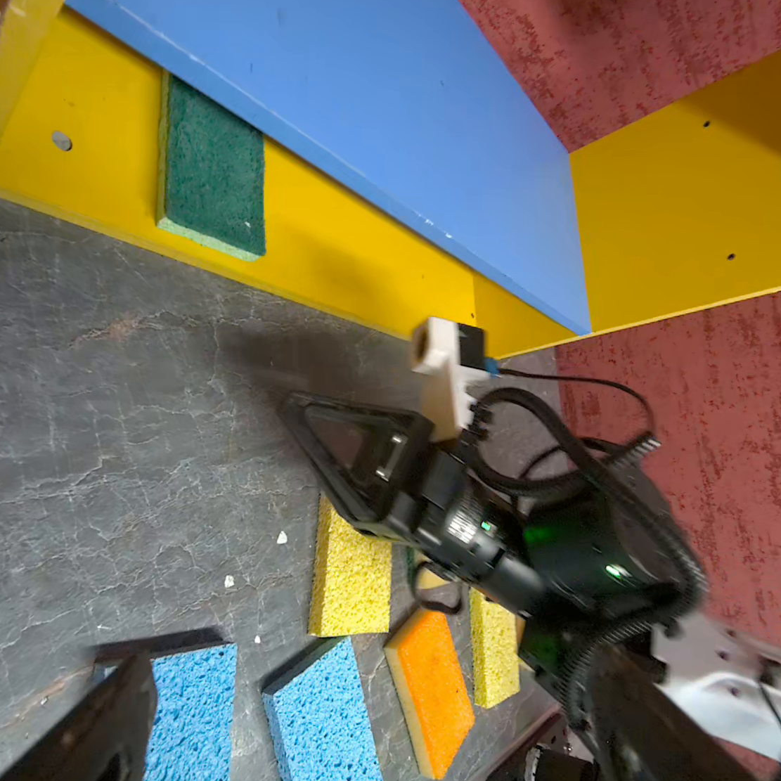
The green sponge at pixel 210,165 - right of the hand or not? No
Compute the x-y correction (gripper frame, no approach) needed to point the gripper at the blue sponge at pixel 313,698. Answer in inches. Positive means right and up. (-1.5, -9.1)
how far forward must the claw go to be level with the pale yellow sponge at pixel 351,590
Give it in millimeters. 207
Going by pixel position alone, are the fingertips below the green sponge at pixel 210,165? Yes
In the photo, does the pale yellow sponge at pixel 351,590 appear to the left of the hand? Yes
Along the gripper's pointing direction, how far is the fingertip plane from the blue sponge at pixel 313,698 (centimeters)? 14.9
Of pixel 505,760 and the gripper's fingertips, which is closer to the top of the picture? The gripper's fingertips
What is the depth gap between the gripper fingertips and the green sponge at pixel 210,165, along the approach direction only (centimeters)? 28.1
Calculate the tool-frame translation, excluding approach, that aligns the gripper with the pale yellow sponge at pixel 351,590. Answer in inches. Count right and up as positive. (-0.5, -7.8)
